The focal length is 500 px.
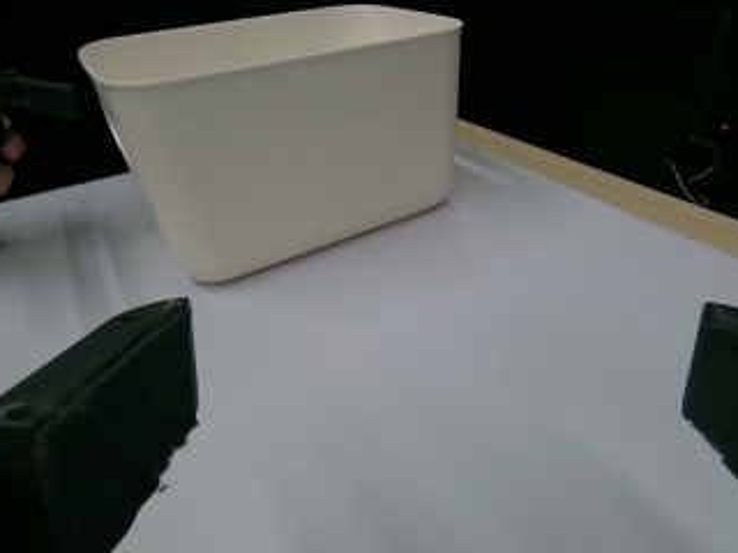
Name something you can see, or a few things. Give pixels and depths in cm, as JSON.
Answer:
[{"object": "bin", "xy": [282, 139], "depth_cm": 33.1}]

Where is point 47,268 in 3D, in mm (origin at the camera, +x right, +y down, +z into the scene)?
(-267, -7, 425)

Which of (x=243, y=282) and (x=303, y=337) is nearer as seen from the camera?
(x=303, y=337)

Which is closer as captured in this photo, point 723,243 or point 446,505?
point 446,505

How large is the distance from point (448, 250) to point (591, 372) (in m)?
0.149

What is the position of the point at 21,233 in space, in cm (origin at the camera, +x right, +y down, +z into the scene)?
(-32.6, -4.0, 48.2)

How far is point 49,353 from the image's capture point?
0.335 metres

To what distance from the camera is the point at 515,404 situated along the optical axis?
262mm

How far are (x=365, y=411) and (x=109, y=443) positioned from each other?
0.213m

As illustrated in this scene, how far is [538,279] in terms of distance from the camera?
0.347m

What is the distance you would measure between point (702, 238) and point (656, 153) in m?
1.091

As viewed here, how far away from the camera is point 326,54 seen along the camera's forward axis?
0.317m

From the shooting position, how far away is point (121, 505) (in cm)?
6.8

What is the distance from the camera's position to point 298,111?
1.074 ft

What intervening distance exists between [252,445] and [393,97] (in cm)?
25.0

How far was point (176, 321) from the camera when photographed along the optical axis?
8.1cm

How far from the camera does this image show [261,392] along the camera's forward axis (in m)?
0.289

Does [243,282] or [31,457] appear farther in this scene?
[243,282]
